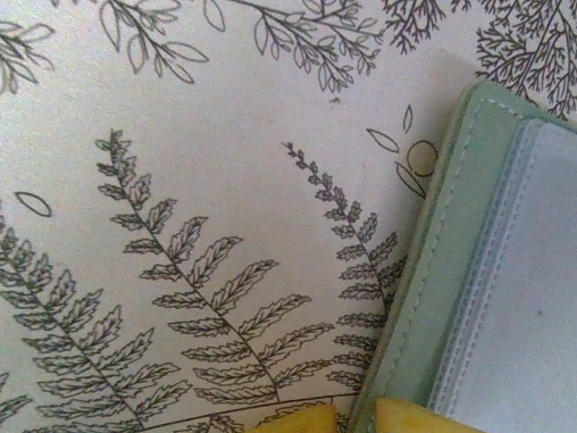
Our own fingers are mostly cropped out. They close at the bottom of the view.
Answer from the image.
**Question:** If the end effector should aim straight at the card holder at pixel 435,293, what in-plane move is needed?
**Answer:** Move the gripper 1.6 centimeters to the right and 2.6 centimeters up.

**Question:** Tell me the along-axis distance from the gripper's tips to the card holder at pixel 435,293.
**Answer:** 1.0 centimeters more.

